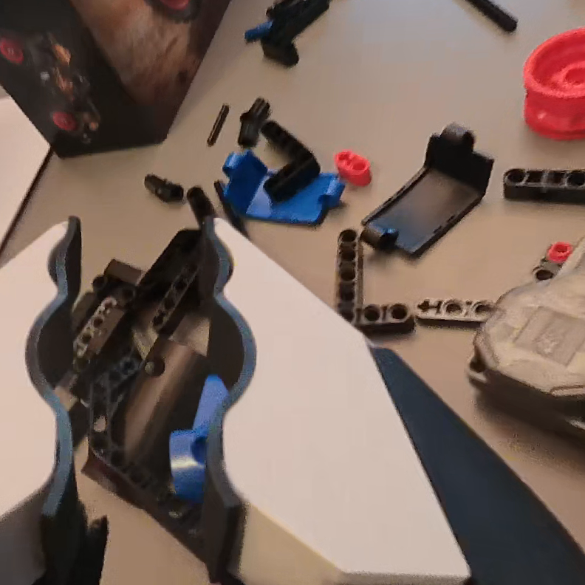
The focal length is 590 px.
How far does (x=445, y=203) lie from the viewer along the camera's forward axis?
0.225 m

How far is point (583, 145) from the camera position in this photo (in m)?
0.226

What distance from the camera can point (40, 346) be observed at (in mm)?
89

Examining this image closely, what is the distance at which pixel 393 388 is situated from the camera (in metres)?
0.092

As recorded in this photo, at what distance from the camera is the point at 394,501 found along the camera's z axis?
0.248 ft

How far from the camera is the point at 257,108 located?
27.2 centimetres
